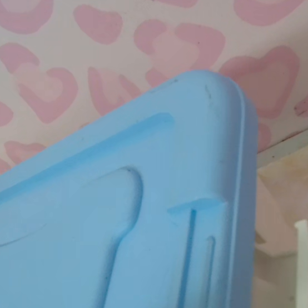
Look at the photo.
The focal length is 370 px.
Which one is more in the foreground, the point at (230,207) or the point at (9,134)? The point at (230,207).
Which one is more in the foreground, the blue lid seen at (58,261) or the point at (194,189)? The point at (194,189).
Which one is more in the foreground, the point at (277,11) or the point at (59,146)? The point at (59,146).
